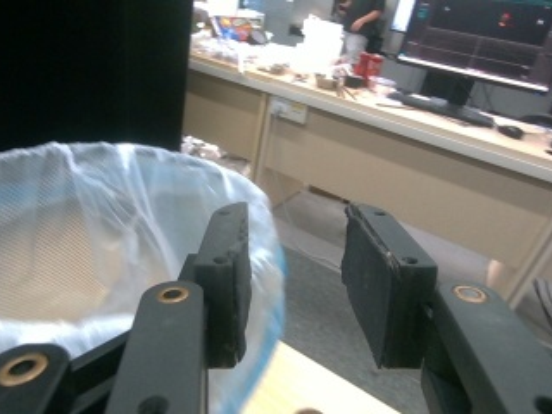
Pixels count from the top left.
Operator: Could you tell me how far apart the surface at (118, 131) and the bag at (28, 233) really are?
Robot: 96 cm
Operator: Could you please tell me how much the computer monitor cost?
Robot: I'm sorry, but the photo can't tell me the monitor's price.
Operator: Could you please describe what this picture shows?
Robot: A black two-fingered gripper is held open beside a mesh bin lined with a clear plastic bag, with a cluttered desk, a monitor and part of a person in the background.
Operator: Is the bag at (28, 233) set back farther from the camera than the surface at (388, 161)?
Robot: no
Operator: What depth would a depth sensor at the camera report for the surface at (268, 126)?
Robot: 164 cm
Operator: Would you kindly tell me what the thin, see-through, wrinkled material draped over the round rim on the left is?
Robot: It is a clear plastic bag used as a bin liner.
